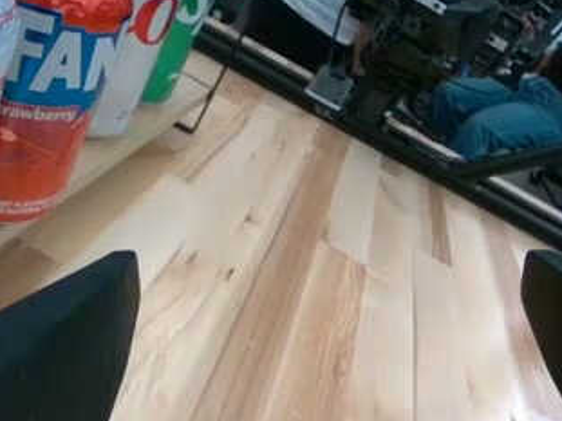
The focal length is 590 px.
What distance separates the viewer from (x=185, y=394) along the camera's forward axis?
0.32 meters

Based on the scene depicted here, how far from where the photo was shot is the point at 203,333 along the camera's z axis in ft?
1.18

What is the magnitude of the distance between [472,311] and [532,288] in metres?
0.46

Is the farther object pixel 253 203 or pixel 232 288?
pixel 253 203

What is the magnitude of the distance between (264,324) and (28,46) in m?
0.24

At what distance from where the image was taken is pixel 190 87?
535 millimetres

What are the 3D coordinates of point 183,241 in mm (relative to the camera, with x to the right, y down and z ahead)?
(-70, 22, 422)

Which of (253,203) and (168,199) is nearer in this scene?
(168,199)

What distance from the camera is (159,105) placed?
46.6 centimetres

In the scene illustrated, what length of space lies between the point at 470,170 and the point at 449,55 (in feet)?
0.83

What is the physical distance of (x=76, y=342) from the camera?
0.267 ft

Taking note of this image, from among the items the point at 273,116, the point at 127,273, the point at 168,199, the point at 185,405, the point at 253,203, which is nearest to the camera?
the point at 127,273

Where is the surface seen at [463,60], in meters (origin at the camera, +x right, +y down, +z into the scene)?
(0.182, -0.150, 0.577)

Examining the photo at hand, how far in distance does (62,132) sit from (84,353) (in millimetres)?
195

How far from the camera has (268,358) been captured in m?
0.37

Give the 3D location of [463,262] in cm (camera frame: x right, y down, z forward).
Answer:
(19.2, 5.5, 62.2)

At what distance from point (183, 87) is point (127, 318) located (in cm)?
44.6

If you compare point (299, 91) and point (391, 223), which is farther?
point (299, 91)

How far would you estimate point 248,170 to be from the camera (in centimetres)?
56.3

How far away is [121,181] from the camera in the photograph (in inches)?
17.64

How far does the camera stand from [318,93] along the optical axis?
2.562 ft

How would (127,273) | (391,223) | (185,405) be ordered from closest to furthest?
(127,273) < (185,405) < (391,223)

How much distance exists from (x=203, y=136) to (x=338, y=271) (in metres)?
0.20
